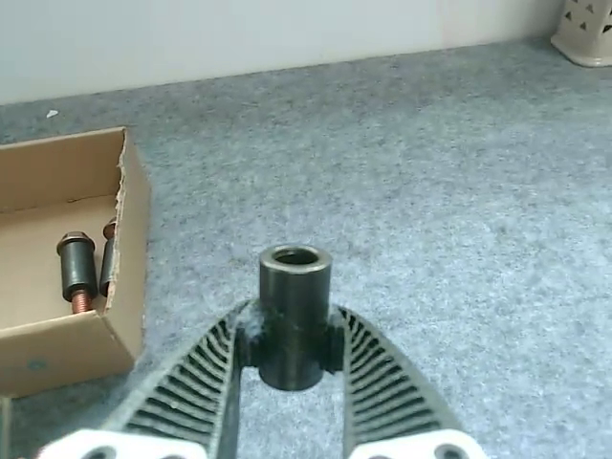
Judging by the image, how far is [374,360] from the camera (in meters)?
0.098

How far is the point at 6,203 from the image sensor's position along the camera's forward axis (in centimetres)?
30.1

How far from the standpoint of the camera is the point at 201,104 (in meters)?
0.397

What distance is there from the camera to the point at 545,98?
1.221 ft

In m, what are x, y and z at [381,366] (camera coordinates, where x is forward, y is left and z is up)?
(0.096, -0.014, -0.030)

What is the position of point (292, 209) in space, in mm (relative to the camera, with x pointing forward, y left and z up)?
(296, 17, 14)

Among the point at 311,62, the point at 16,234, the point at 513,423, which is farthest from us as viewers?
the point at 311,62

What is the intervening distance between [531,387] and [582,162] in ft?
0.614

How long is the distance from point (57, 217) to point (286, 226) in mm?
161

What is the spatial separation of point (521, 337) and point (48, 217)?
0.310 meters

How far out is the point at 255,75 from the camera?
16.86 inches

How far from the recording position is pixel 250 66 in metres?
0.428

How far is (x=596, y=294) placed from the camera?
23.8 cm

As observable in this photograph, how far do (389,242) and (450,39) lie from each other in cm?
27.7

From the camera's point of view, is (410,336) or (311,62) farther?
(311,62)

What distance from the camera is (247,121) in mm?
374

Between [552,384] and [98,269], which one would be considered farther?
[98,269]

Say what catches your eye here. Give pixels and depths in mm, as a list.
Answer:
- dark sleeve (295, 281): 101 mm
